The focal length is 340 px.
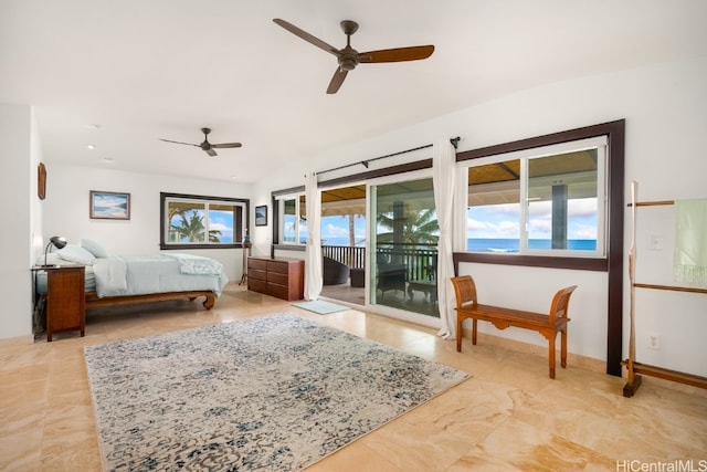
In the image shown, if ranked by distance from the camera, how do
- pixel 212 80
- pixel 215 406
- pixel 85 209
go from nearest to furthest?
1. pixel 215 406
2. pixel 212 80
3. pixel 85 209

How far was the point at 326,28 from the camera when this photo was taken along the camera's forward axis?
2566 millimetres

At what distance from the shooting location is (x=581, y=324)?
10.3ft

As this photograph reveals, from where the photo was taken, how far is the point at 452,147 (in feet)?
13.3

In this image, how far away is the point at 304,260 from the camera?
21.5 ft

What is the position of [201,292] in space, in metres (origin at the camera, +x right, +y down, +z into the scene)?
(-2.39, 0.89, 5.30)

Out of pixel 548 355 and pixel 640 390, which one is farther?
pixel 548 355

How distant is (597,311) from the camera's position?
305 cm

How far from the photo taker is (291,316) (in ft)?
16.1

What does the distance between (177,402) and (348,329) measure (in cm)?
224

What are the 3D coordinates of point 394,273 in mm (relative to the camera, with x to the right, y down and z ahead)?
(621, 563, 5055)

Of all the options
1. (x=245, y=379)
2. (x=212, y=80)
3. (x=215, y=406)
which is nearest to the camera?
(x=215, y=406)

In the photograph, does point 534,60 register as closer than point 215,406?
No

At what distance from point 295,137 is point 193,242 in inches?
166

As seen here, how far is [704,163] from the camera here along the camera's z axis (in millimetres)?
2559

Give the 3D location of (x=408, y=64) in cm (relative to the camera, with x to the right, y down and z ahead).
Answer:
(50, -157, 310)

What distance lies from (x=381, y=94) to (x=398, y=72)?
0.50 m

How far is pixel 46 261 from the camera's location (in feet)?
14.2

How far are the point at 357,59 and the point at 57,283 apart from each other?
4061 mm

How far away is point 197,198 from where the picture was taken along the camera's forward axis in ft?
26.1

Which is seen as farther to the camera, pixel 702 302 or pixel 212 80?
pixel 212 80

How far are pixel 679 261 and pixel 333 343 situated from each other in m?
3.04

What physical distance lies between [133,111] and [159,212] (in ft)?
12.3
